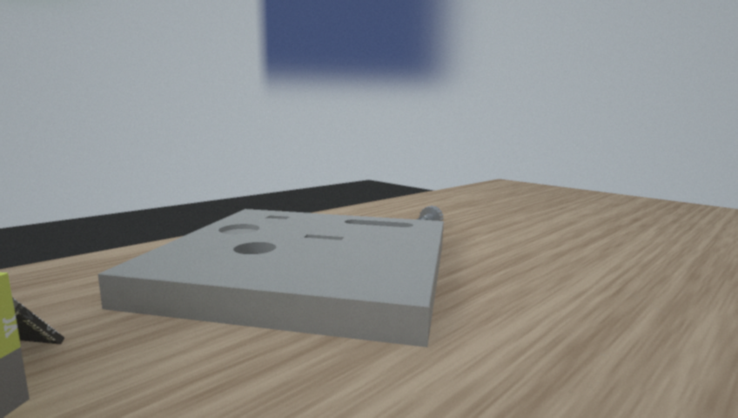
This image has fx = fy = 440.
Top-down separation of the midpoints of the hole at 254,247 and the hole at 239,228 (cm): 6
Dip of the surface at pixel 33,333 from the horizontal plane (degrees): 54
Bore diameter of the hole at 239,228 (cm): 3
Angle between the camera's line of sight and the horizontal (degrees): 12
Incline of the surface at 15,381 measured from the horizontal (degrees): 90
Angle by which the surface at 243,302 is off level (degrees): 90
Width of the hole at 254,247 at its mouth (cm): 3
